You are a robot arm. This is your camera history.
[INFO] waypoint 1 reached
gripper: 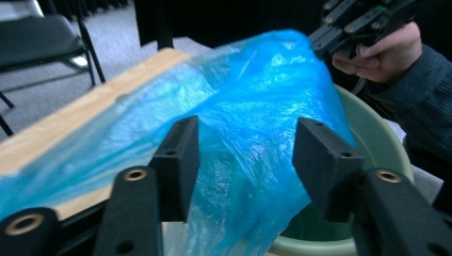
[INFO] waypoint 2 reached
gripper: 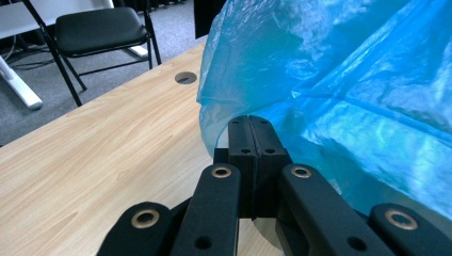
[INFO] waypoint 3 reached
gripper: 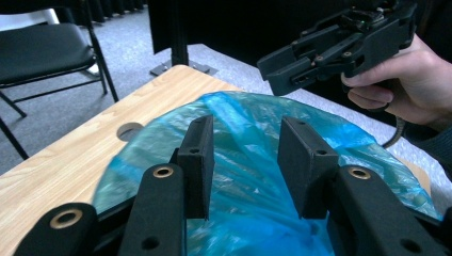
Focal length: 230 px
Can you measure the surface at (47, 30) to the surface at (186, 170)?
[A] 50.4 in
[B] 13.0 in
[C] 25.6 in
[A] 50.4 in

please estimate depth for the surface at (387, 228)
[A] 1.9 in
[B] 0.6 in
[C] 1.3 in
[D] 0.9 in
[A] 1.9 in

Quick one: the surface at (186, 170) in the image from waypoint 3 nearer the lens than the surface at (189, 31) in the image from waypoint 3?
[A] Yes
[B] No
[A] Yes

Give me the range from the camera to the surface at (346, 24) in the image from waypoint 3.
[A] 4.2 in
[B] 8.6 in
[B] 8.6 in

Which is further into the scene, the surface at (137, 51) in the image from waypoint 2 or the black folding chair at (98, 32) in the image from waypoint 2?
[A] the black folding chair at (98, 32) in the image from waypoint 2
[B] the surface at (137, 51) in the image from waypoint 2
[B] the surface at (137, 51) in the image from waypoint 2

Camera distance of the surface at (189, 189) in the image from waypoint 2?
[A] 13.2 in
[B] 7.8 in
[A] 13.2 in

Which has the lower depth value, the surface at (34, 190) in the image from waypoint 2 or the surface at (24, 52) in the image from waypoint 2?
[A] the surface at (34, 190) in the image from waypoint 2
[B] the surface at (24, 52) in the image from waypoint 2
[A] the surface at (34, 190) in the image from waypoint 2

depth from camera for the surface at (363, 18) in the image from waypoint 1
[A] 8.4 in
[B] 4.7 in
[A] 8.4 in

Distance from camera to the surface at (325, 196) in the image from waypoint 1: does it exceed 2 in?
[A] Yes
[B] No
[A] Yes

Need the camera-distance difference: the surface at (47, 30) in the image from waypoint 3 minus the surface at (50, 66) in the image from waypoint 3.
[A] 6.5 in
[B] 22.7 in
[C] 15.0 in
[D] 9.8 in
[A] 6.5 in

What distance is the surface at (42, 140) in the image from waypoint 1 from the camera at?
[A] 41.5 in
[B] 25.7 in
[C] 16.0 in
[C] 16.0 in

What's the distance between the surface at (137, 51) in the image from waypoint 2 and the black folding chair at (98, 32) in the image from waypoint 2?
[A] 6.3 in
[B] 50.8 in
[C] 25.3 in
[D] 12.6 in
[C] 25.3 in

